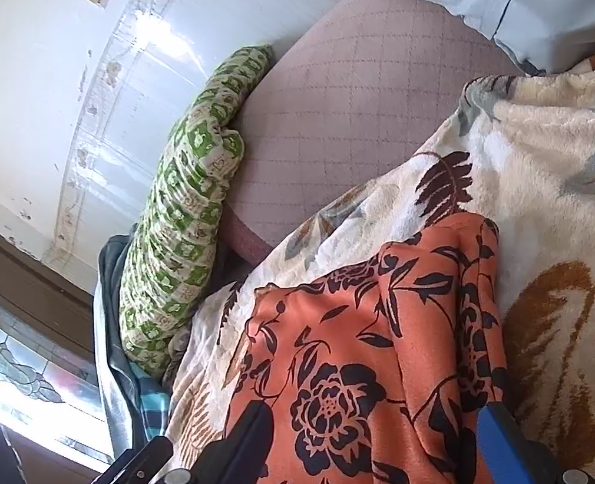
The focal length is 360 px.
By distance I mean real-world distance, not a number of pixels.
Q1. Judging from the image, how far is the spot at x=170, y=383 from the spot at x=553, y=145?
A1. about 0.722 metres

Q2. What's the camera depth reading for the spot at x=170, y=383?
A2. about 0.661 metres

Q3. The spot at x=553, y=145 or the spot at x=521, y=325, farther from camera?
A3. the spot at x=553, y=145

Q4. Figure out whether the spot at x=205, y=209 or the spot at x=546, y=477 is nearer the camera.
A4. the spot at x=546, y=477

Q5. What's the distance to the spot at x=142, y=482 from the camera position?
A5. about 0.187 metres

